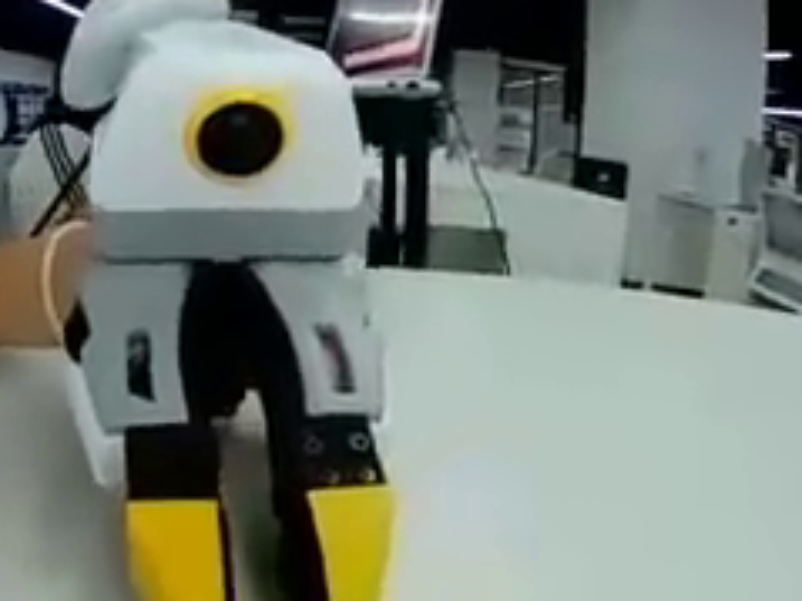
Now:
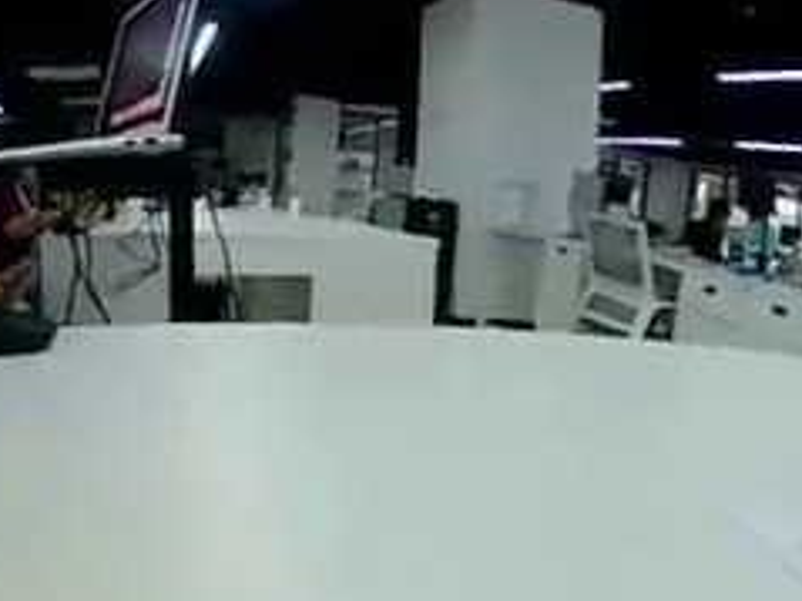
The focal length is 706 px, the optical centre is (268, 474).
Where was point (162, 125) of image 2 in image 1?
[421, 70]
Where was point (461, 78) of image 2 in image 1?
[630, 39]
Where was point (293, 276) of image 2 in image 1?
[486, 230]
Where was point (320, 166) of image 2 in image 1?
[482, 119]
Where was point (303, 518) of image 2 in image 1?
[721, 487]
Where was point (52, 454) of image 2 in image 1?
[442, 401]
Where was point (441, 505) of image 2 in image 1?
out of view
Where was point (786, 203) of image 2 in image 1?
out of view
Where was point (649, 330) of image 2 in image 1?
out of view
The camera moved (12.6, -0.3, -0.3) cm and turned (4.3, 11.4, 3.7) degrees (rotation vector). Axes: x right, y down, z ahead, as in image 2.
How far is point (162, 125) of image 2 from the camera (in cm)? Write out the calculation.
In image 1: (421, 70)
Lens distortion: too large to triangulate
Estimated depth ≈ 75.3 cm
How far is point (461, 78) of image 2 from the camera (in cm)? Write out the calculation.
In image 1: (630, 39)
Lens distortion: too large to triangulate
Estimated depth ≈ 427.8 cm
